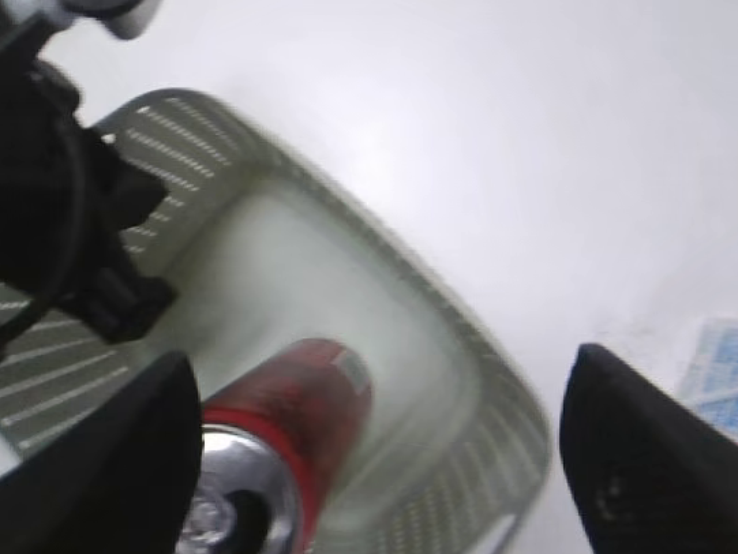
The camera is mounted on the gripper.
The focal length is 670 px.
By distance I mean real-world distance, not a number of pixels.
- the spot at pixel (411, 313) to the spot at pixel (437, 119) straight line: 0.108 meters.
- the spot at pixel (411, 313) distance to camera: 0.368 meters.
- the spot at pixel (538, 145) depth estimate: 0.365 meters.
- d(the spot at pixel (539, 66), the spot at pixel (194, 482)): 0.316 meters.
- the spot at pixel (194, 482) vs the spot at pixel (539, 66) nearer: The spot at pixel (194, 482).
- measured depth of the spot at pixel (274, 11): 0.374 meters.
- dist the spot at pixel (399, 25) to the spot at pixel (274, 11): 0.070 meters.
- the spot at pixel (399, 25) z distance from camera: 0.370 meters.
